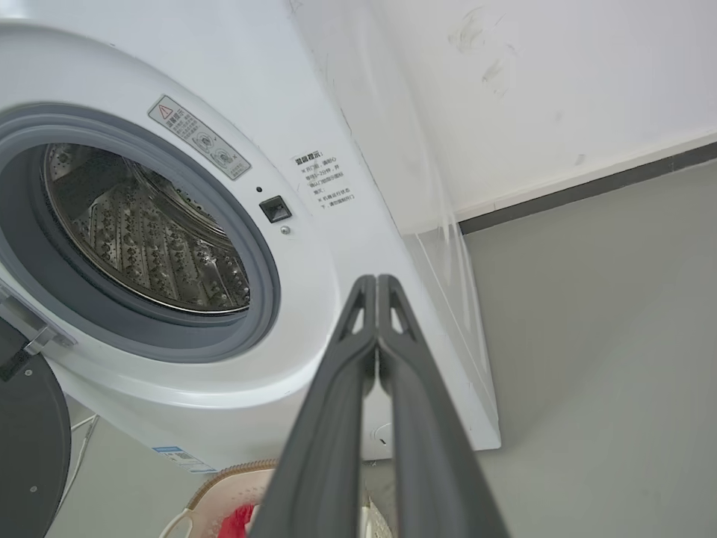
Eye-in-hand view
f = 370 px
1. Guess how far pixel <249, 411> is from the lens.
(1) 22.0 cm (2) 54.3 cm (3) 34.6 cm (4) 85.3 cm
(2) 54.3 cm
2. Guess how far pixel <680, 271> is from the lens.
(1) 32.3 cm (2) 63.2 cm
(2) 63.2 cm
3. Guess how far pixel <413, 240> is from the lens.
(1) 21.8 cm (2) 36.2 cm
(2) 36.2 cm
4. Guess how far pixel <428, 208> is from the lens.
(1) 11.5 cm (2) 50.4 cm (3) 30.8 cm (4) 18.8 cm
(2) 50.4 cm
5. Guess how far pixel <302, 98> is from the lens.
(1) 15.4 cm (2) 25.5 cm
(2) 25.5 cm
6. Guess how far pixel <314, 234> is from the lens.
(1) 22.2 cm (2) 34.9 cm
(2) 34.9 cm
